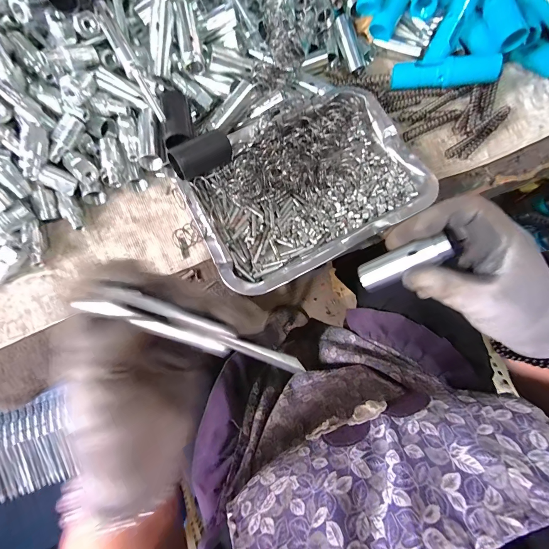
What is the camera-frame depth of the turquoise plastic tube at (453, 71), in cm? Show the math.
Edges: (391, 77), (502, 67)
Actual span across the view ~ 14.0 cm
Span in pixels = sqrt((502 - 391)**2 + (77 - 67)**2) = 111 px
Focal length ~ 300 px
Depth = focal length * actual span / span in pixels = 300 * 14.0 / 111 = 37.8 cm
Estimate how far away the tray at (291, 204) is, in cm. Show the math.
Edges: (205, 244), (404, 140)
Actual span across the view ~ 25.3 cm
Span in pixels = sqrt((404 - 205)**2 + (244 - 140)**2) = 225 px
Depth = focal length * actual span / span in pixels = 300 * 25.3 / 225 = 33.7 cm
